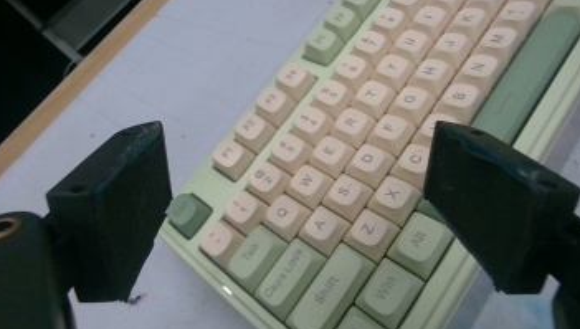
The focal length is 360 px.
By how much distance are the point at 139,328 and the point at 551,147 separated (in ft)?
0.746

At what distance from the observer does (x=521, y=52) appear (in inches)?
6.71

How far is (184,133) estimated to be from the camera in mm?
270

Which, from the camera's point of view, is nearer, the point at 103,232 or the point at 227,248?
the point at 103,232

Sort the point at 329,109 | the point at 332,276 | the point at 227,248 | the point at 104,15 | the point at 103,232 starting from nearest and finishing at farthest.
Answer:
the point at 103,232, the point at 332,276, the point at 227,248, the point at 329,109, the point at 104,15

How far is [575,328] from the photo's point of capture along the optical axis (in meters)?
0.063

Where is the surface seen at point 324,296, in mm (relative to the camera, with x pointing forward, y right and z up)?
(143, 14, -53)

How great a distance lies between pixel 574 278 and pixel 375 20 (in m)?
0.170

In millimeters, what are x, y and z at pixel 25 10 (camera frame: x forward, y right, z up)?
(1265, -957, 556)

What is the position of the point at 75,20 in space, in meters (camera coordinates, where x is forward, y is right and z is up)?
(1.400, -0.857, 0.573)

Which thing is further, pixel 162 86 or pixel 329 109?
pixel 162 86

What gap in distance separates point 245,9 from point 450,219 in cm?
28.9

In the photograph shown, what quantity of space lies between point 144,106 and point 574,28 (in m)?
0.290

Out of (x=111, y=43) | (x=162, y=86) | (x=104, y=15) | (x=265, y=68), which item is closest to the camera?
(x=265, y=68)

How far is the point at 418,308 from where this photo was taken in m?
0.136

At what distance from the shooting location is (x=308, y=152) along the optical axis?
0.181 metres

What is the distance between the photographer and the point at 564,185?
71mm

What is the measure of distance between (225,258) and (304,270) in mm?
40

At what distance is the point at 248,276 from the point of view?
0.157 m

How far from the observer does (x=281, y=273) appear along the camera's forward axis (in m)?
0.153

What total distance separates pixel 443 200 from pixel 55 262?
92mm

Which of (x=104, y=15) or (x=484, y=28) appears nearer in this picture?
(x=484, y=28)

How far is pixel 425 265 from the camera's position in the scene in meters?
0.138
